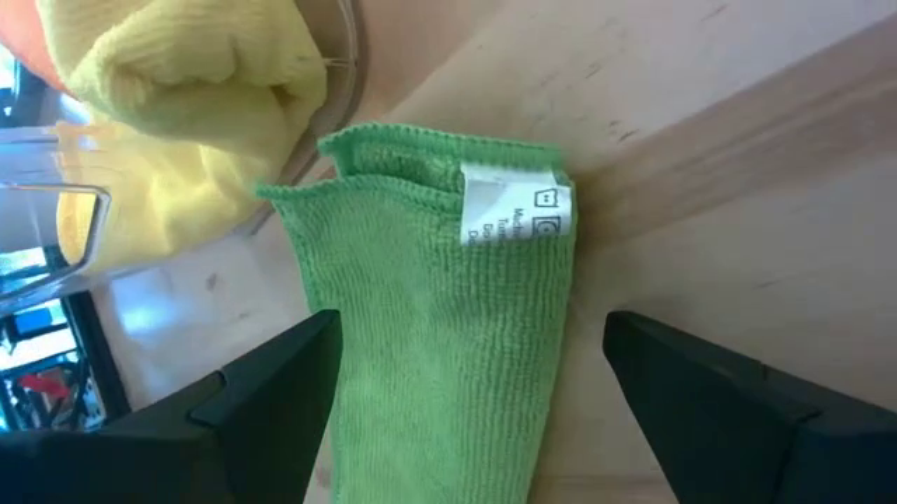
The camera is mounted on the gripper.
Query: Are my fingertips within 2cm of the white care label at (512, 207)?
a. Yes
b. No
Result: b. No
